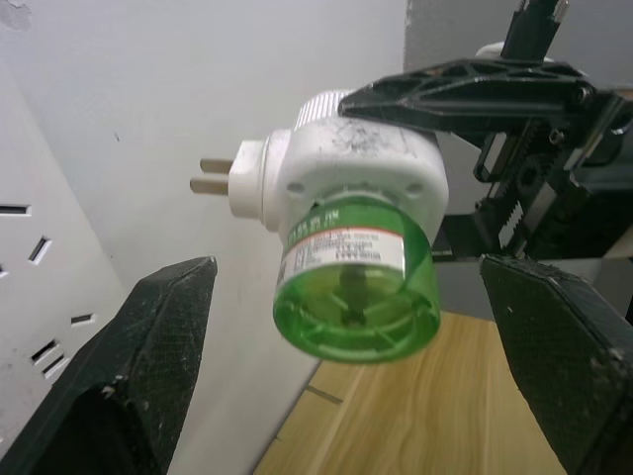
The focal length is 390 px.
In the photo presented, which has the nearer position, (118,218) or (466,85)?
(466,85)

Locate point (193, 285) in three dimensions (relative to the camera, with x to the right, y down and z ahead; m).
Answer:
(-0.026, 0.011, 0.085)

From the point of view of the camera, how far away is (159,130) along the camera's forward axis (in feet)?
0.69

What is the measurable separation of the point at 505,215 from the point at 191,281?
0.13 metres

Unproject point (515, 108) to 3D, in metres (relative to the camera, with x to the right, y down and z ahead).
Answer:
(0.059, -0.038, 0.113)

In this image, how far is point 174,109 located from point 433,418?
1.218 ft

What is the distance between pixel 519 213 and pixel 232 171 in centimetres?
11.2

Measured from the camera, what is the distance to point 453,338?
509mm

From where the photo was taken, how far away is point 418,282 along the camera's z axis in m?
0.09

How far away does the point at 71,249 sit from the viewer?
151 mm

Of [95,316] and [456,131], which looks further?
[95,316]

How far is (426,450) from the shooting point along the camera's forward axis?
36.0 centimetres

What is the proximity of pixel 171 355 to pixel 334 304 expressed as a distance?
4.0cm

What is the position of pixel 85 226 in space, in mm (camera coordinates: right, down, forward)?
(-93, -4, 157)

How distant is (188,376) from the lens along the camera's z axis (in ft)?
0.26

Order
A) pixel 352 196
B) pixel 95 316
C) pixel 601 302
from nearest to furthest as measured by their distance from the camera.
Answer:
1. pixel 601 302
2. pixel 352 196
3. pixel 95 316

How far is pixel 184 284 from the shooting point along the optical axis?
3.15 inches

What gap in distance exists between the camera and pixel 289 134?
12.0cm

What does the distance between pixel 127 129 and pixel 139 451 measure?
17.1 cm

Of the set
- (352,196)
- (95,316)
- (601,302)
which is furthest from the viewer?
(95,316)

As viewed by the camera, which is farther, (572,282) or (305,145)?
(305,145)

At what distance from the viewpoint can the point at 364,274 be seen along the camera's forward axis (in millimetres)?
89

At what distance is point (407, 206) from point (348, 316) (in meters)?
0.04
